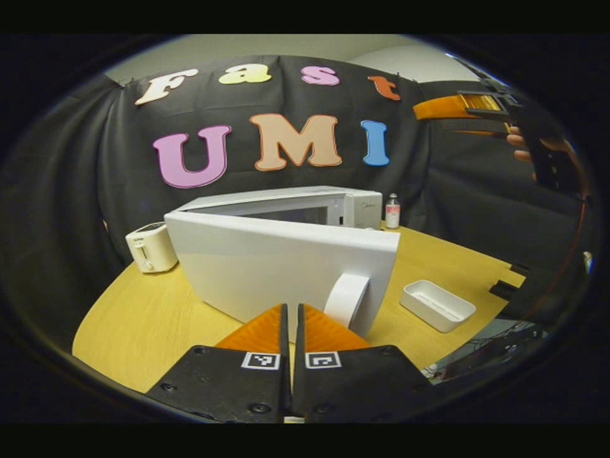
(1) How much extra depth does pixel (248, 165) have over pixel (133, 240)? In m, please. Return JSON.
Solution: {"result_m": 0.276}
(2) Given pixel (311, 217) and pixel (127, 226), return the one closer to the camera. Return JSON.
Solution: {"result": "pixel (311, 217)"}
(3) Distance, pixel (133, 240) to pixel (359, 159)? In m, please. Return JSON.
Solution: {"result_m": 0.934}
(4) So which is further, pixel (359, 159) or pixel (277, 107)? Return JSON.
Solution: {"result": "pixel (359, 159)"}
